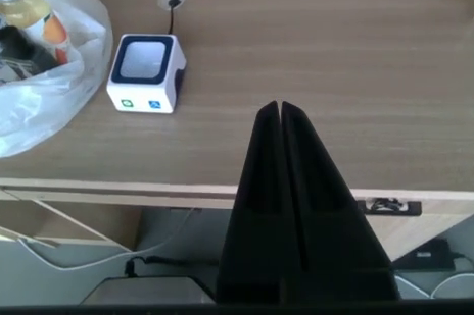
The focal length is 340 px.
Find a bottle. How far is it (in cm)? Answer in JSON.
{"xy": [25, 9], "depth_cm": 46.8}
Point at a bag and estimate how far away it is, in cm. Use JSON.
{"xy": [16, 110], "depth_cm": 46.3}
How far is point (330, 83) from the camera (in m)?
0.545
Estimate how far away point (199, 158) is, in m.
0.488
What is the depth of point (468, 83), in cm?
53.6
